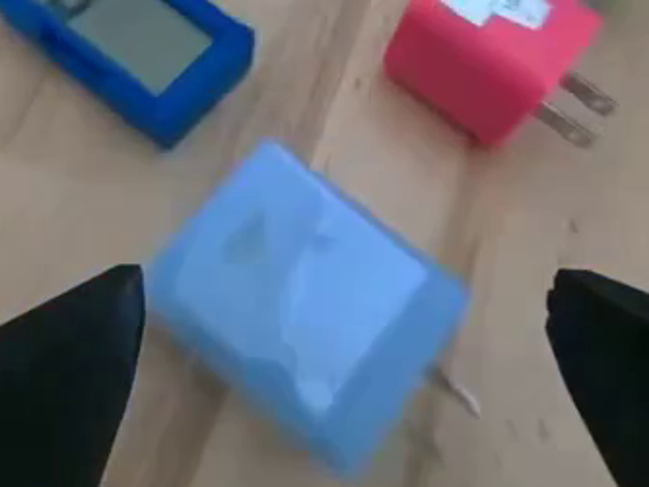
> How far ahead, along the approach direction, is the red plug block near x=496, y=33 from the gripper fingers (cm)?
Around 4.9 centimeters to go.
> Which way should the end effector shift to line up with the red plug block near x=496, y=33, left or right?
Right for the red plug block near x=496, y=33.
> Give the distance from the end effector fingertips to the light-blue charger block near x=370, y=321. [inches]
I estimate 0.5 inches.
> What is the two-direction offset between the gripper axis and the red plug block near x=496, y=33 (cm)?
It's 3.8 centimeters to the right and 3.7 centimeters up.
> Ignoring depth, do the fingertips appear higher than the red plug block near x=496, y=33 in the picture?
No.
